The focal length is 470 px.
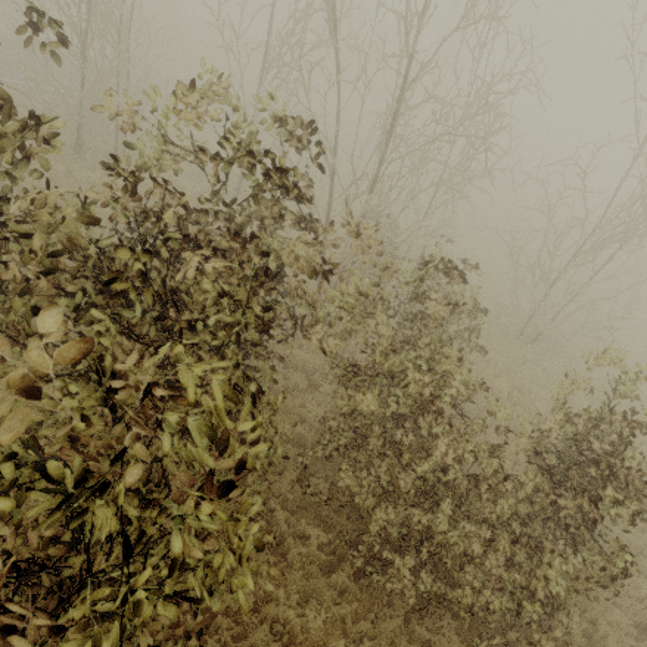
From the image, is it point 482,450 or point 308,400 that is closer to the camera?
point 482,450

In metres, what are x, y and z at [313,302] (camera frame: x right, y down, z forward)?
(-0.12, -0.24, 6.19)

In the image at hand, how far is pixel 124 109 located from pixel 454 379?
4.86 m

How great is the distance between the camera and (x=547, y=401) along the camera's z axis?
14.1m

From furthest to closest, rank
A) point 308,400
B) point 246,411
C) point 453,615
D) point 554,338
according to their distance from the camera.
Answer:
1. point 554,338
2. point 308,400
3. point 453,615
4. point 246,411

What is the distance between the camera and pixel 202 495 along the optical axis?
207 centimetres

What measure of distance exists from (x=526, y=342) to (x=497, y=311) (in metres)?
1.63

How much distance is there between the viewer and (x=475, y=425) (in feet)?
23.2

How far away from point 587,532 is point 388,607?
11.1ft

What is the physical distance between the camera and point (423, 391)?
6.28 m

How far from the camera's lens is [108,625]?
2452mm

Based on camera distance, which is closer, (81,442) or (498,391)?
(81,442)

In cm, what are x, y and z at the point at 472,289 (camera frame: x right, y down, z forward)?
(300, -64, 939)

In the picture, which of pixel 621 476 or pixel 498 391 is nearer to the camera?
pixel 621 476

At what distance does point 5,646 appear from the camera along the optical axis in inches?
93.1

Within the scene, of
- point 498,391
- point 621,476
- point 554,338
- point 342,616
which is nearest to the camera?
point 621,476

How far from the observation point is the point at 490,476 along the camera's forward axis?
22.2ft

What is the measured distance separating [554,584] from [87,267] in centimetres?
645

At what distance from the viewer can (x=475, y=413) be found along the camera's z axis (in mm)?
12073

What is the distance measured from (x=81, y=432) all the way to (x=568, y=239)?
104 feet

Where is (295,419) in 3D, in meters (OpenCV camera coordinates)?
(-0.58, 2.10, 10.03)

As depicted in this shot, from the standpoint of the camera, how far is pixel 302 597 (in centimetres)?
721

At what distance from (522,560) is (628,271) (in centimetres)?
1308
